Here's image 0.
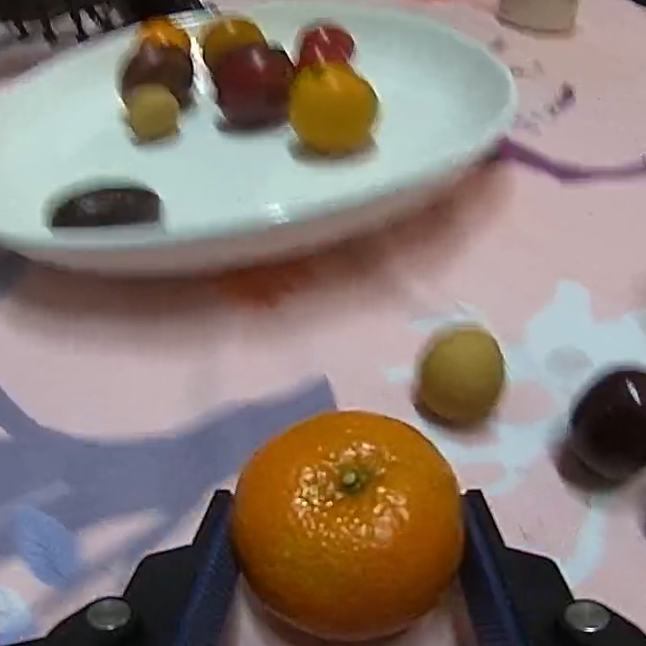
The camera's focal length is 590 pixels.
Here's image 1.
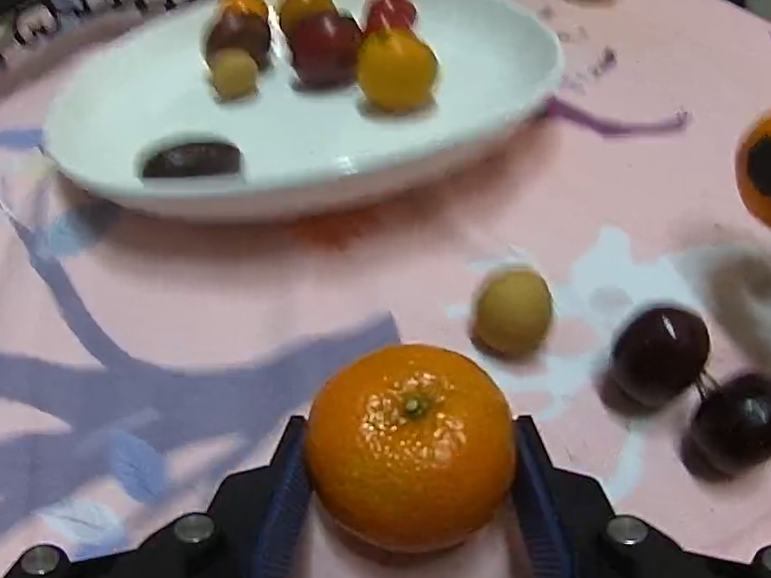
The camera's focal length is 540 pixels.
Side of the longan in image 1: right.
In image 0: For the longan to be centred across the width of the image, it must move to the left.
